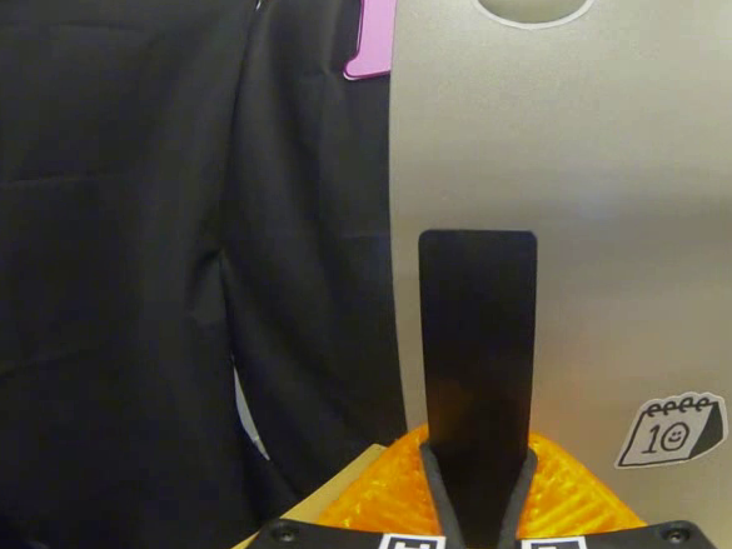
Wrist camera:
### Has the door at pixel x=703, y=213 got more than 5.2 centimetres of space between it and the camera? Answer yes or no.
Yes

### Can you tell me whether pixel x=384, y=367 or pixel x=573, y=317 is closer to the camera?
Pixel x=573, y=317

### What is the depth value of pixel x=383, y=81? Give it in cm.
83.1 centimetres

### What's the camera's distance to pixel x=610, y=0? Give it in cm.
9.7 centimetres

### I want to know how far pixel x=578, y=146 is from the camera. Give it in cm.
11.5 centimetres

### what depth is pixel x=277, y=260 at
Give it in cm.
103.4 centimetres

